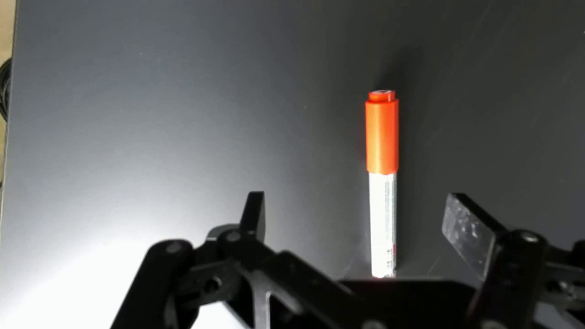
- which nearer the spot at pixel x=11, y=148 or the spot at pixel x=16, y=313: the spot at pixel x=11, y=148
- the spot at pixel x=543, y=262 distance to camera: 3.8 inches
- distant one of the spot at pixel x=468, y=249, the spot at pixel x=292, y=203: the spot at pixel x=292, y=203
